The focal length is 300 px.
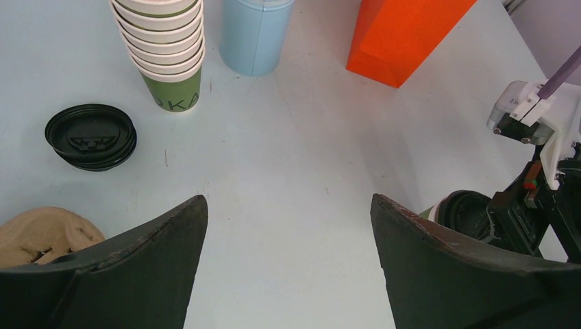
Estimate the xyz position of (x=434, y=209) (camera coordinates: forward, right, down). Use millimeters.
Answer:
(371, 180, 55)

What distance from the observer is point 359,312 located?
0.397 metres

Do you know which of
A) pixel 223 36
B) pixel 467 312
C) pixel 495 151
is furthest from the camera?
pixel 495 151

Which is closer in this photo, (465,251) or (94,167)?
(465,251)

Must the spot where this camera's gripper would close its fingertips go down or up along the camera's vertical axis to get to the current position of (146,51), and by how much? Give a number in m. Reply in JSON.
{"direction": "up", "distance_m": 0.138}

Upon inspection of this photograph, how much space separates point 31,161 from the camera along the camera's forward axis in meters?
0.373

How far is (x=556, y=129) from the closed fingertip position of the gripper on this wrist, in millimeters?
197

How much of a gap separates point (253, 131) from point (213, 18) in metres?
0.239

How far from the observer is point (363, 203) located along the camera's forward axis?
461 mm

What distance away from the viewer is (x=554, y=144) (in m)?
0.210

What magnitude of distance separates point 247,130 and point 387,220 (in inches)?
14.36

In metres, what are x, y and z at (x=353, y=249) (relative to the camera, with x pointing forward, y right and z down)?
(0.429, 0.090, 0.123)

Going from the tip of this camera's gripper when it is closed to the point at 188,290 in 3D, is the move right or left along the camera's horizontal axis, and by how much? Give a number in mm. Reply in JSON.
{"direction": "left", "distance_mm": 41}

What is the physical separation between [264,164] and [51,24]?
1.300ft

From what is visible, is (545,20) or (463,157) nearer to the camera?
(463,157)

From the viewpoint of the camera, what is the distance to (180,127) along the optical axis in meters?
0.438

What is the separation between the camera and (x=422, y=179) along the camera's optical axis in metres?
0.504

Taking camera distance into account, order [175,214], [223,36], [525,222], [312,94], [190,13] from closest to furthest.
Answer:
[175,214]
[525,222]
[190,13]
[223,36]
[312,94]

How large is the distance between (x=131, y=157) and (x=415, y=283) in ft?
1.341

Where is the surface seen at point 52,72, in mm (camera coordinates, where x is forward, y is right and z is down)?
(423, -348, -135)

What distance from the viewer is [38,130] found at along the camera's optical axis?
38.9 cm

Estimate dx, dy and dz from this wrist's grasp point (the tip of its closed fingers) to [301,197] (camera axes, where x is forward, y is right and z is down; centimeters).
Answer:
(29.2, 1.5, 2.9)

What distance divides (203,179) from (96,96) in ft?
0.656

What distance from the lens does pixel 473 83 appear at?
630mm

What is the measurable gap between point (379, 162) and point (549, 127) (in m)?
0.292

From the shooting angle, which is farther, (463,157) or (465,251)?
(463,157)

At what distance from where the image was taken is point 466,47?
67.3 centimetres
